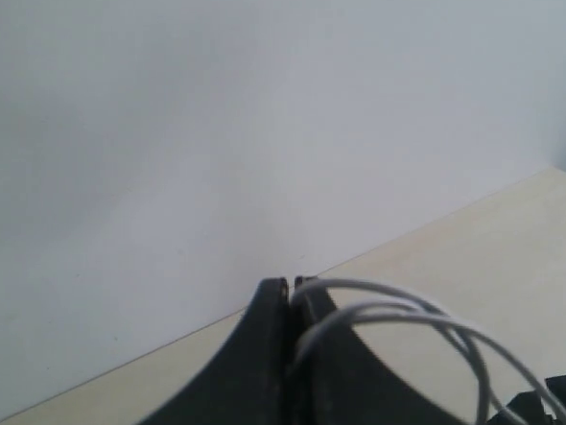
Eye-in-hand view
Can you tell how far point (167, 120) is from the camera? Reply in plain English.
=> Its depth is about 0.452 meters.
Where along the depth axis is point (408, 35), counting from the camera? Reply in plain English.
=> Its depth is about 0.555 meters.
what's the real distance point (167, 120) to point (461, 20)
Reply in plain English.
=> That's roughly 0.395 meters.
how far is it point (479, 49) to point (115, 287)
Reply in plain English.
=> Around 0.550 meters, point to point.
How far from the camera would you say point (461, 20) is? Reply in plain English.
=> Around 0.588 meters.
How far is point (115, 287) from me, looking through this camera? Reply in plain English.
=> It's 0.522 meters away.
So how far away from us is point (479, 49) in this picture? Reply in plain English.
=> Around 0.632 meters.
